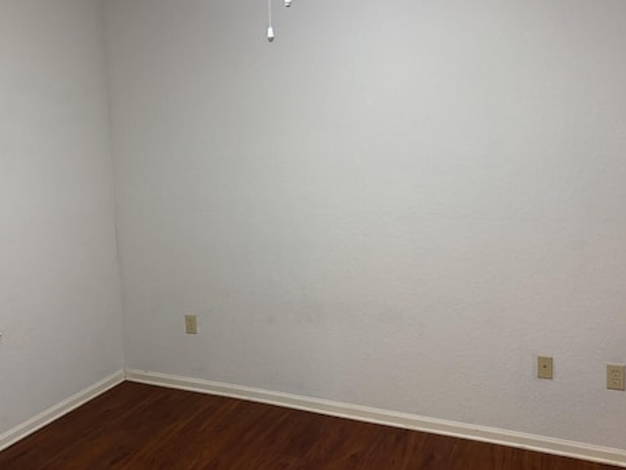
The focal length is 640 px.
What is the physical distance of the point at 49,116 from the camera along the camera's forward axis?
10.9ft

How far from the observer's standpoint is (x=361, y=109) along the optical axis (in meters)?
3.17

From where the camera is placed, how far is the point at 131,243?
3.83 metres

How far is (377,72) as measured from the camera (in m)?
3.12

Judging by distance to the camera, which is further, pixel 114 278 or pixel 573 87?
pixel 114 278

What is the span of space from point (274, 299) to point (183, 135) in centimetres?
105

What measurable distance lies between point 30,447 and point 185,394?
90cm

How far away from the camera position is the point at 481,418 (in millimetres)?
3190

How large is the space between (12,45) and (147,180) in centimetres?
102

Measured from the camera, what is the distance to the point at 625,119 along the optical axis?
2.75m

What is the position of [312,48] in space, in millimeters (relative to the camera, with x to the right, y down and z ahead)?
(-4, -943, 3218)

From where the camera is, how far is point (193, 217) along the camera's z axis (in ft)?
11.9

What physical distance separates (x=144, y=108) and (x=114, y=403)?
1703 millimetres

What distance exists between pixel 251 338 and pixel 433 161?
56.2 inches

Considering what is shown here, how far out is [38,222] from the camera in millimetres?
3290

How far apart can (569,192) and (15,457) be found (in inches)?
113

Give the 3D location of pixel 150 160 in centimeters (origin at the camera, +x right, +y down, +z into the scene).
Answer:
(-95, -44, 368)

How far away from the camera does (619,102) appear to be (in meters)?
2.75

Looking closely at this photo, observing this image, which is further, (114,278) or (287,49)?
(114,278)

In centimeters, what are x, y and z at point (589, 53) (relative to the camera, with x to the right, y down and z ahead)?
(117, -77, 277)
